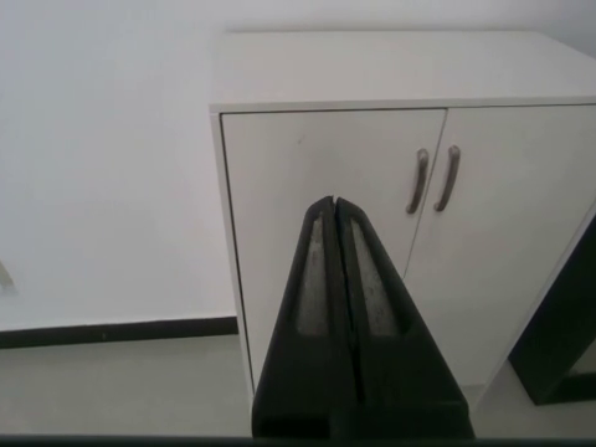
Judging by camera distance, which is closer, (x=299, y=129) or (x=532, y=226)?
(x=299, y=129)

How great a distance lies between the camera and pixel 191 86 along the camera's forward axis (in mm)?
619

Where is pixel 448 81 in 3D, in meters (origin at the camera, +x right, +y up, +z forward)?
(0.161, 0.152, 0.434)

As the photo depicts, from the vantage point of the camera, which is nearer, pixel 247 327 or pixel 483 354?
pixel 247 327

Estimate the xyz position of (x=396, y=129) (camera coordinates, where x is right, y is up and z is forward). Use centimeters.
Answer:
(9.9, 9.5, 41.2)

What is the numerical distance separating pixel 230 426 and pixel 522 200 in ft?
2.297

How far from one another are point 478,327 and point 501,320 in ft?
0.118

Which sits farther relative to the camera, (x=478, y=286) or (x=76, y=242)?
(x=76, y=242)

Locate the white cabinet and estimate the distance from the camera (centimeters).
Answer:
[440,224], 50.1 centimeters

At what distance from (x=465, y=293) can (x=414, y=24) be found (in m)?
0.404

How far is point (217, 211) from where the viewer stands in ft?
2.505

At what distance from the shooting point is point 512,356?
932 millimetres

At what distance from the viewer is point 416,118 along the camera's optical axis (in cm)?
40.7

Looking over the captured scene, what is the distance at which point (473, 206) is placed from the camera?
1.604 ft

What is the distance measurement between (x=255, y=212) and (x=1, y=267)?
65.0 cm

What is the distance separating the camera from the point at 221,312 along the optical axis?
950 millimetres

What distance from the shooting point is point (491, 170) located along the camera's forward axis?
0.458 meters

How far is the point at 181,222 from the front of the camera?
77.6 cm
